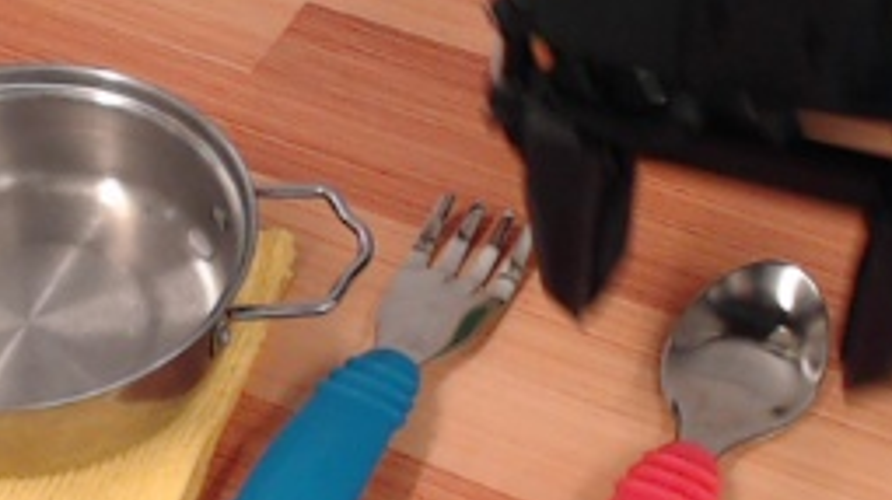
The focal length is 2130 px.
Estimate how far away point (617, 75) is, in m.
0.40
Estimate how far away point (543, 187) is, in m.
0.40
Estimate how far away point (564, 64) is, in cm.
39.1
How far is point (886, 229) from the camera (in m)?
0.37
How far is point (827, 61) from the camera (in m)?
0.36
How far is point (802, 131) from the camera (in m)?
0.39
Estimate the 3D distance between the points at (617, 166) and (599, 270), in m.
0.02
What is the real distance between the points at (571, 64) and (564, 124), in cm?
1.2
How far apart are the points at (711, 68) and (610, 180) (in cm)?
4.7
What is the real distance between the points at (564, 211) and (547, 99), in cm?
2.3
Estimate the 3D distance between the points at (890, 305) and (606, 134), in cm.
6.0
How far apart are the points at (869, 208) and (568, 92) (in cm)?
5.8
